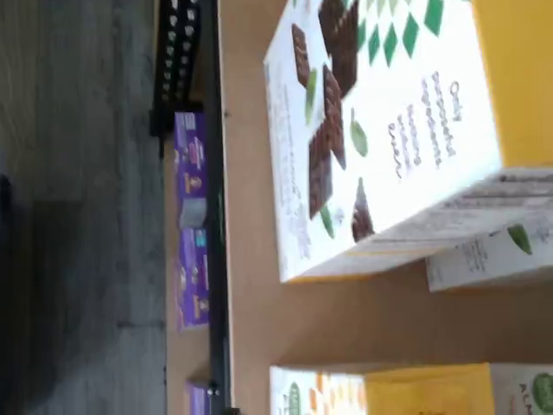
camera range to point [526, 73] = 11.9 centimeters
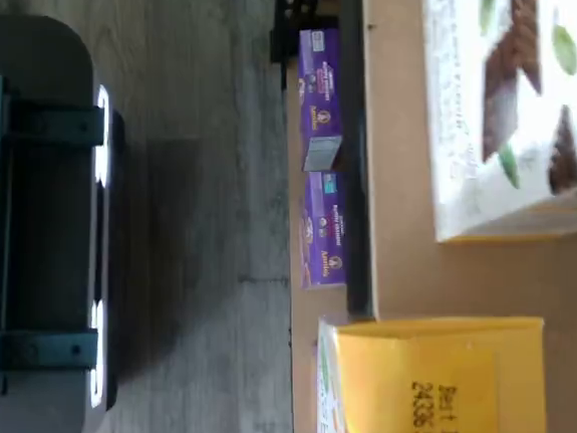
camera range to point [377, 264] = 27.7 centimeters
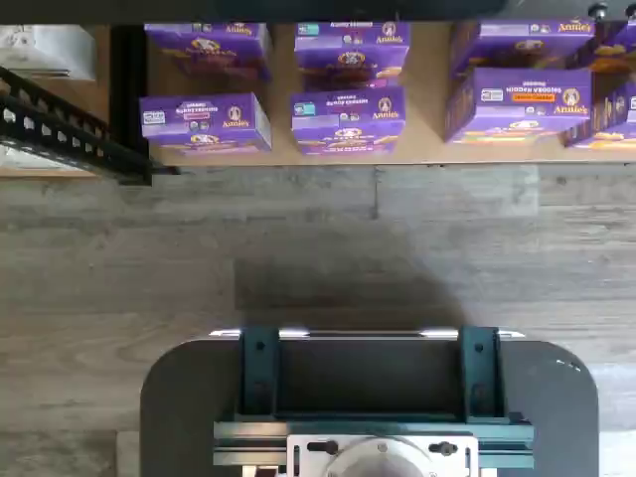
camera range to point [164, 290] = 100.1 centimeters
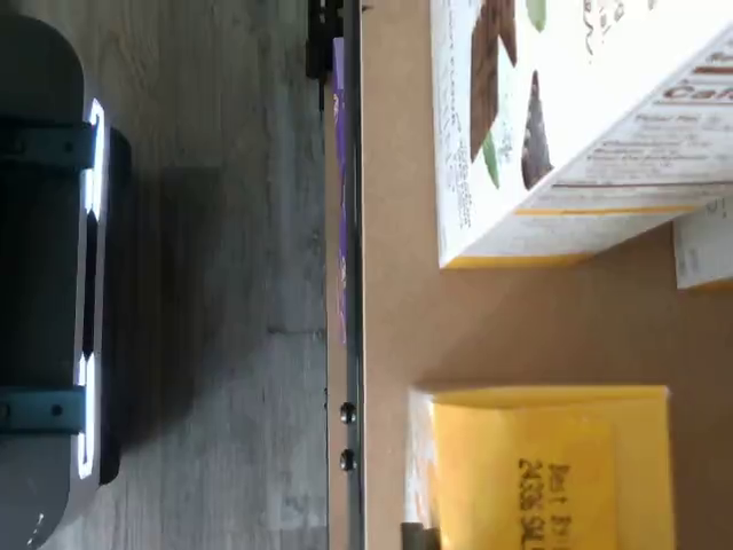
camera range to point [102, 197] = 70.0 centimeters
